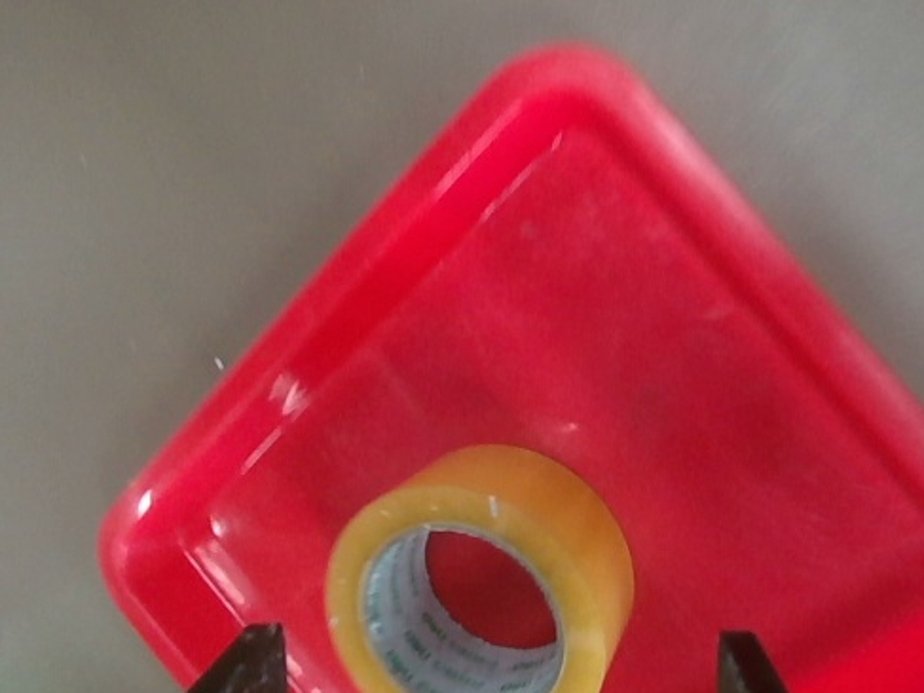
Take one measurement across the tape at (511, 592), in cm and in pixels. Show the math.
True size ≈ 12.1 cm
Endpoints: (359, 690), (617, 526)
Size in the image = √((617 - 359)² + (690 - 526)²) = 306 px
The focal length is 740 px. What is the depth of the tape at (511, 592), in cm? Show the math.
Depth = focal length · true size / size in the image = 740 · 12.1 / 306 = 29.3 cm
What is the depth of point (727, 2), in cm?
24.0
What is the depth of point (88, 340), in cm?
35.7
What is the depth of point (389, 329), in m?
0.30
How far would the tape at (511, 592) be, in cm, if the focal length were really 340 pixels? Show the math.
Depth = focal length · true size / size in the image = 340 · 12.1 / 306 = 13.4 cm
